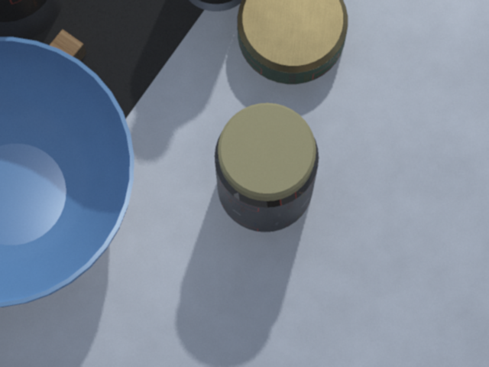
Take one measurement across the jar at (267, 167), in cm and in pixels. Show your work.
True span ≈ 7.1 cm
Edges: (215, 167), (317, 167)
Span in the image = 317 - 215 = 102 px
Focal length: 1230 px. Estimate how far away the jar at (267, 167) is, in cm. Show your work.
Depth = focal length · true span / span in the image = 1230 · 7.1 / 102 = 85.6 cm
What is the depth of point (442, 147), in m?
0.946
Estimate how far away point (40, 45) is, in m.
0.885
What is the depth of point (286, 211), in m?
0.871
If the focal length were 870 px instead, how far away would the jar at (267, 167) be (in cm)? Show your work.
Depth = focal length · true span / span in the image = 870 · 7.1 / 102 = 60.6 cm
